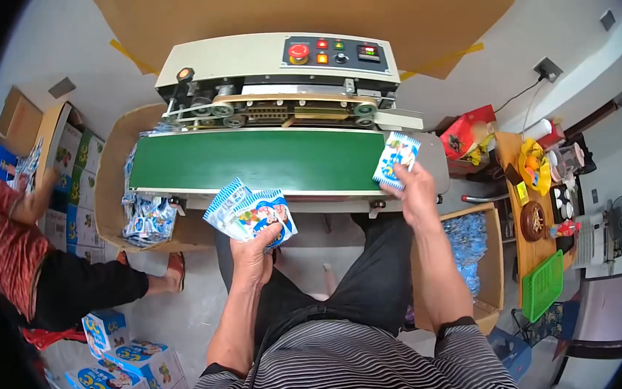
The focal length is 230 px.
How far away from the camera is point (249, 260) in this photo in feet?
1.125

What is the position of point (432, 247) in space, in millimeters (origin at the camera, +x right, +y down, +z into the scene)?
(211, 97, 347)

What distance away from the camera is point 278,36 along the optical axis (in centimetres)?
41.1

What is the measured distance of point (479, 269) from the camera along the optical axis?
0.694m

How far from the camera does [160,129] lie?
2.615ft

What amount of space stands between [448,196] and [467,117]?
540 millimetres

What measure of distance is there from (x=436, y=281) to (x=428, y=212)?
131 mm

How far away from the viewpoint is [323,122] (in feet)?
1.628

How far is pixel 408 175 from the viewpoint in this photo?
1.252 ft

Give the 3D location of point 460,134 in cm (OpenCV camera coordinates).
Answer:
(70.3, -27.5, 87.0)

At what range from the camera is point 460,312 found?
0.302m

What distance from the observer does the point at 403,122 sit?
0.469 metres

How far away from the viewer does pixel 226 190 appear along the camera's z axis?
35.7 cm

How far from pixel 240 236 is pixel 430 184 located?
34.5 cm

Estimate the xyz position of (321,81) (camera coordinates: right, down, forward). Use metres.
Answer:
(0.018, -0.223, 0.406)
